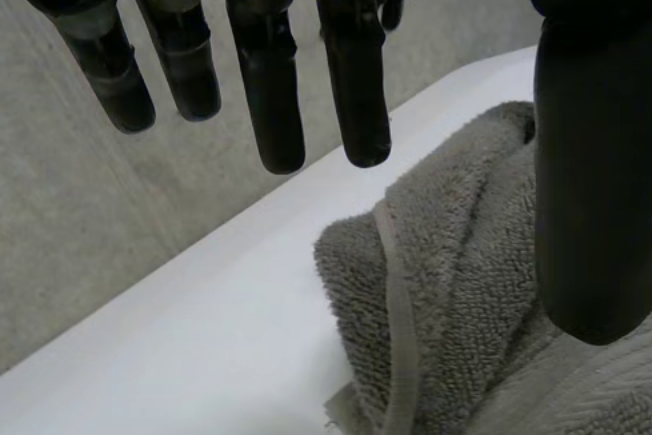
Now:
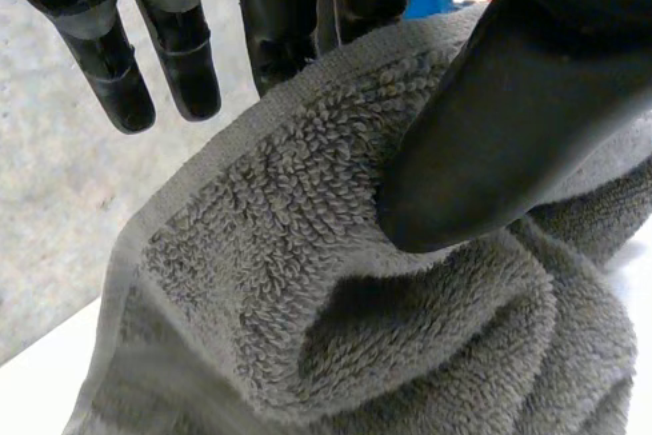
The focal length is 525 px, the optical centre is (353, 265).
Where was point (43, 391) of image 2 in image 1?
[329, 200]
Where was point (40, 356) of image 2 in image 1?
[311, 180]
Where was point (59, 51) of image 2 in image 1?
out of view
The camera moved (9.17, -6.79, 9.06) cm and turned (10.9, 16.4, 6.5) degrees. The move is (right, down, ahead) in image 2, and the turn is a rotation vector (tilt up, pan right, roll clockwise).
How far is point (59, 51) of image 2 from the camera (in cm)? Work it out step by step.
Same point in image 1: out of view, so can't triangulate
Depth by eye ≈ 73.6 cm
